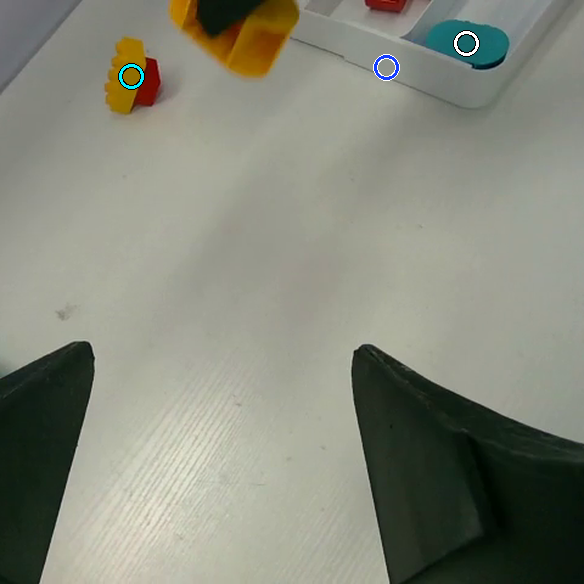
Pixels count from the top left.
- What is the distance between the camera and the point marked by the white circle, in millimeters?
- Close to 369 millimetres.
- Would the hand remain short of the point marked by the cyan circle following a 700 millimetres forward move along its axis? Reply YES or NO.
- NO
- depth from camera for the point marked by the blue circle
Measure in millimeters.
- It's roughly 406 millimetres from the lens.
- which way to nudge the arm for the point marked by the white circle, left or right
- The point marked by the white circle? right.
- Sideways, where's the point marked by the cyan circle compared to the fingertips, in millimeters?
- 93 millimetres to the left or so.
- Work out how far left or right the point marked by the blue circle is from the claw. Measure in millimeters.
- 133 millimetres to the right or so.
